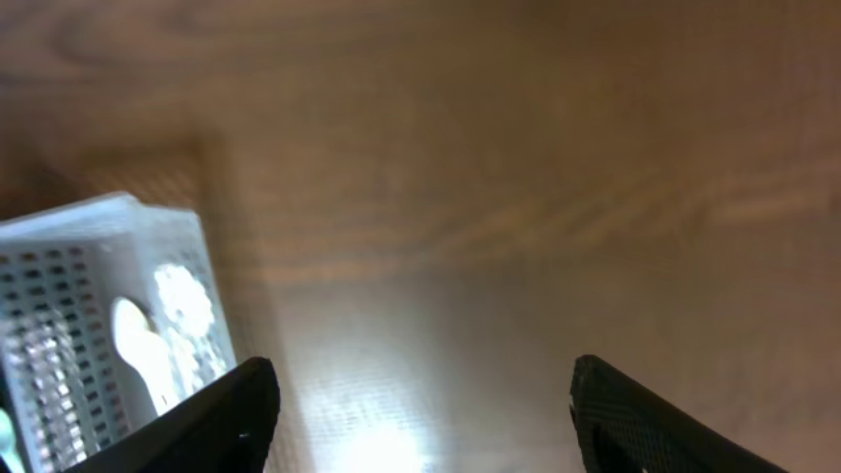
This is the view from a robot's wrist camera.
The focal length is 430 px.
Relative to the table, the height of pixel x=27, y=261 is 6.1 cm.
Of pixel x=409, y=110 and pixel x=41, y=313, pixel x=41, y=313 is higher.
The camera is 36.2 cm above the table.
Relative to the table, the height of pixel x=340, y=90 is 0.0 cm.
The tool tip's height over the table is 26.9 cm.
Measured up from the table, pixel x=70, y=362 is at 4.8 cm.
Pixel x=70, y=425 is 6.0 cm above the table.
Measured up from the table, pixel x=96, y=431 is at 4.0 cm.
